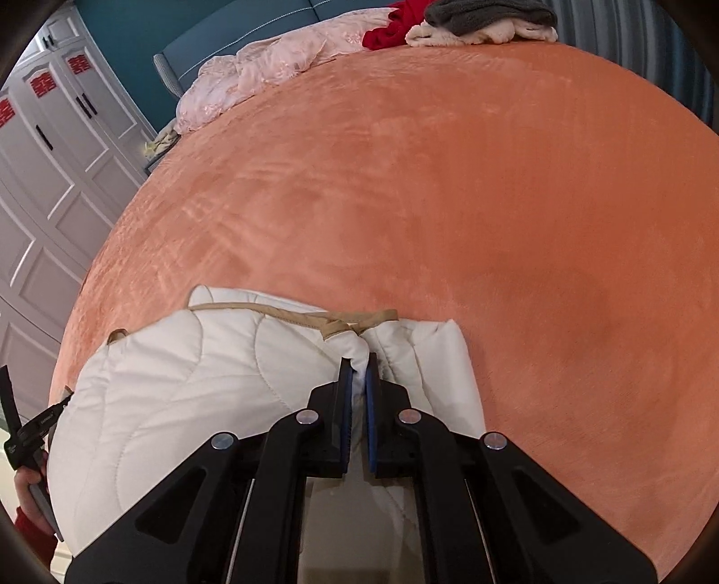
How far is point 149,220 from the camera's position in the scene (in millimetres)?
449

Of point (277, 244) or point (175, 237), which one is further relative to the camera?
point (175, 237)

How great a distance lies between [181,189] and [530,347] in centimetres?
60.9

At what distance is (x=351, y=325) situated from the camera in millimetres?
140

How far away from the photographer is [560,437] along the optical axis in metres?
0.083

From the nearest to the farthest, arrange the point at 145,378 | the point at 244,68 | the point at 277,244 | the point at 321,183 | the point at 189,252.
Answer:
the point at 145,378 < the point at 277,244 < the point at 321,183 < the point at 189,252 < the point at 244,68

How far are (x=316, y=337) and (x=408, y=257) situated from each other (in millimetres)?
72

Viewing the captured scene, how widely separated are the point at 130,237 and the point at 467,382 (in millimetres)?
681

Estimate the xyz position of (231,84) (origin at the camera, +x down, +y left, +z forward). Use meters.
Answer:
(-0.907, 0.552, 0.856)

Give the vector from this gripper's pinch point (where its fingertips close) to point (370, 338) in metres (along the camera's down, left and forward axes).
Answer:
(-0.015, -0.005, 0.003)

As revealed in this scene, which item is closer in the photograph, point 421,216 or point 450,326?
point 450,326

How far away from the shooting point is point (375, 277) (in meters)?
0.165

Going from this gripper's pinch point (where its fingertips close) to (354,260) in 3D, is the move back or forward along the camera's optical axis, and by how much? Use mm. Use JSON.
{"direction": "forward", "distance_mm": 49}

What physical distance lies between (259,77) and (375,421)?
1.251 m

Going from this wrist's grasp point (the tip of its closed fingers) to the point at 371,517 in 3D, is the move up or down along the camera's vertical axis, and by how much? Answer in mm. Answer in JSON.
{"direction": "down", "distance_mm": 51}

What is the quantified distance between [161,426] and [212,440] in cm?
11.7

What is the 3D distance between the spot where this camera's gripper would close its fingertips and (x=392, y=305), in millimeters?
41

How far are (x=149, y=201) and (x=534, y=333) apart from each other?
0.806 metres

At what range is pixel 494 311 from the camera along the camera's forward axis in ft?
0.419

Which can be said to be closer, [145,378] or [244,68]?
[145,378]

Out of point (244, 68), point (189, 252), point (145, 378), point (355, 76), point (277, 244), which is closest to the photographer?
point (145, 378)

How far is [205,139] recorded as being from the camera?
69.2 cm

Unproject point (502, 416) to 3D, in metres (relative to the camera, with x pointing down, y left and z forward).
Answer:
(0.053, -0.062, 0.100)

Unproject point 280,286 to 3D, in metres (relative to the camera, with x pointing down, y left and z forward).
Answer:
(-0.005, 0.055, 0.190)

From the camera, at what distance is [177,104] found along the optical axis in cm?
122.9

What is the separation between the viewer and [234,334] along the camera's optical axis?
0.516ft

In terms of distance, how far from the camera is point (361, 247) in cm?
18.3
